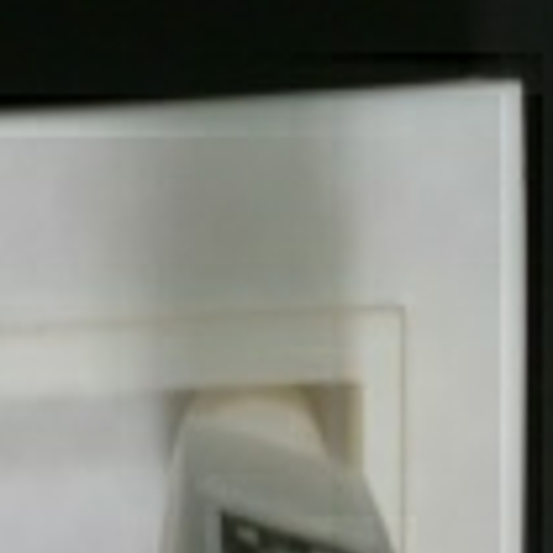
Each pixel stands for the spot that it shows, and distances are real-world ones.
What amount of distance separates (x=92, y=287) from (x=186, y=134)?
0.021m

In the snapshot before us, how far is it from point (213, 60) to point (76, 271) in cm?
4.0

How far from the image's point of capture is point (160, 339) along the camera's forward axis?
0.138 metres

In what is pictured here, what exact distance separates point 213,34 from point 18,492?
0.210 ft

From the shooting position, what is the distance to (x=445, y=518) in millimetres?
142

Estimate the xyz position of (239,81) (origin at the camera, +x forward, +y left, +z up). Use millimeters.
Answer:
(162, 7, 22)

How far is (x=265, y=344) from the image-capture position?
0.138m

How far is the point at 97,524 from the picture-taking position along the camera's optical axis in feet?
0.543

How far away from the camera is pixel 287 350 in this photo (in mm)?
138

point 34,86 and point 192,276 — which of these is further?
point 34,86

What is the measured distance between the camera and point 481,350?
140mm

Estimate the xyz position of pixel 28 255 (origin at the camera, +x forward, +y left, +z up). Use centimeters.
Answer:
(13.5, 4.1, 0.2)

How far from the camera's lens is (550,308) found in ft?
0.555

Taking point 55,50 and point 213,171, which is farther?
point 55,50

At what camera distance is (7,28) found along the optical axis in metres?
0.159

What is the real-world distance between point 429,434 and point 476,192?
0.024 m

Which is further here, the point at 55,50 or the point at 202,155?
the point at 55,50

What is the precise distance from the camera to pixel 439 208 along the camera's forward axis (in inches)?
5.44

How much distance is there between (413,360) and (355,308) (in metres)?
0.011

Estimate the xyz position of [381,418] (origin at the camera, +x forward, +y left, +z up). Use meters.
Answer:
(0.140, -0.018, -0.013)
